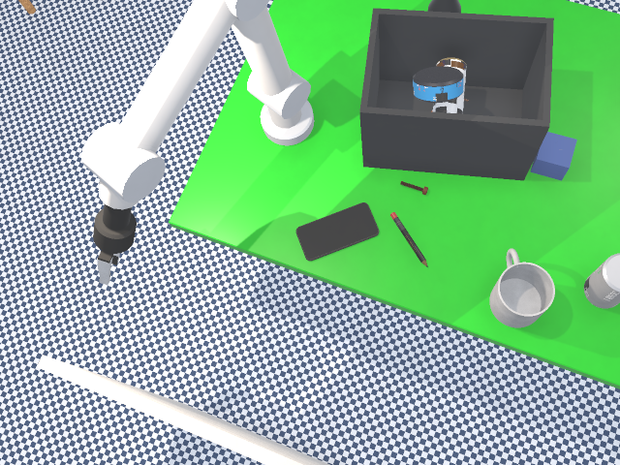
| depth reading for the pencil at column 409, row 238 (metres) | 1.31 |
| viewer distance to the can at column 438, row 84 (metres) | 1.18 |
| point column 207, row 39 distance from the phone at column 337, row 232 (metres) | 0.49 |
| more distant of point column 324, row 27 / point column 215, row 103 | point column 215, row 103 |
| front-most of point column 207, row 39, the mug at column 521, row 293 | point column 207, row 39 |
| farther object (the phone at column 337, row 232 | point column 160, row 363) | point column 160, row 363 |
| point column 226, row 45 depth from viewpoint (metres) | 2.24 |
